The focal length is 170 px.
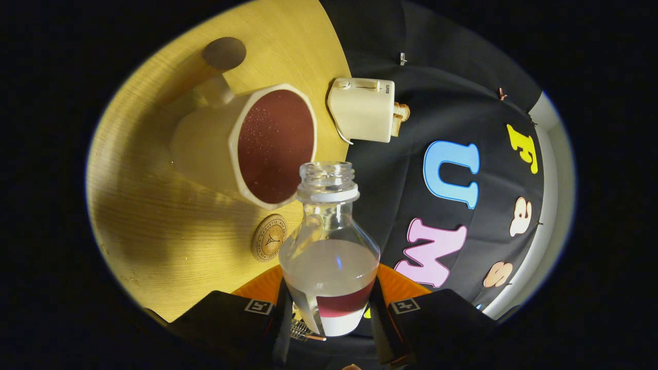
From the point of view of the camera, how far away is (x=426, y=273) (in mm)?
581

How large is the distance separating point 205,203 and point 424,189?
704mm

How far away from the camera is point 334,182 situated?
8.3cm

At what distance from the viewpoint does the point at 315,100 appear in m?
0.327

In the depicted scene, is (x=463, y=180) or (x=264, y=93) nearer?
(x=264, y=93)

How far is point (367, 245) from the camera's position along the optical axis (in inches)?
3.57

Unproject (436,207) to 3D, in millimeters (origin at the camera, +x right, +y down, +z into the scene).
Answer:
(426, 76, 604)

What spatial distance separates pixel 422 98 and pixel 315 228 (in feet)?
3.023

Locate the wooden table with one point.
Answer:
(154, 216)

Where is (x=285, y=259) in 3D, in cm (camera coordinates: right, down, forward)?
(-2.8, 4.5, 8.8)

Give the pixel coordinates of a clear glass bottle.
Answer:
(329,246)

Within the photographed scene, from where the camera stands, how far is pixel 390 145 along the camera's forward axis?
0.671m

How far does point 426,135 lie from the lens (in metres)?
0.635

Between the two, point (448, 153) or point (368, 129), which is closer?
point (368, 129)

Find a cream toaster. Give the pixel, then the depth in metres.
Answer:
(362,109), 0.338 metres

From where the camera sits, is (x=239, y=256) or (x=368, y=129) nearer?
(x=239, y=256)

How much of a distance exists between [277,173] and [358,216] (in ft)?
1.917

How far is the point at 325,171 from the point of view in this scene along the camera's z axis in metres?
0.081

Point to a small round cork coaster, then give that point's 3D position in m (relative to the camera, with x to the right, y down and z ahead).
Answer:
(269, 237), at (-0.101, 0.082, 0.242)

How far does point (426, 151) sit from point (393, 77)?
53.4cm

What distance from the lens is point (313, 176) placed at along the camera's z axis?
8.2 cm
